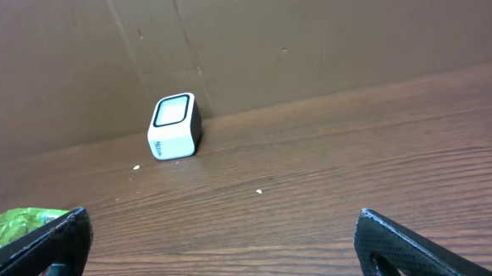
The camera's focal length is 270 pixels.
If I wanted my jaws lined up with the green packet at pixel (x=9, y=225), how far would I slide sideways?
303 mm left, more or less.
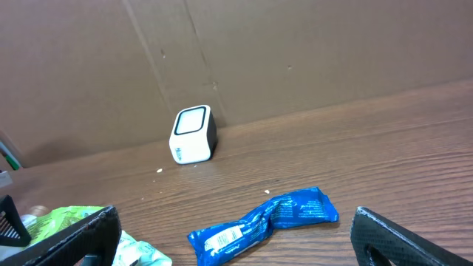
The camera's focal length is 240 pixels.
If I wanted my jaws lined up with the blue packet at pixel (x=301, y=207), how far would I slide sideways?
82 mm right, more or less.
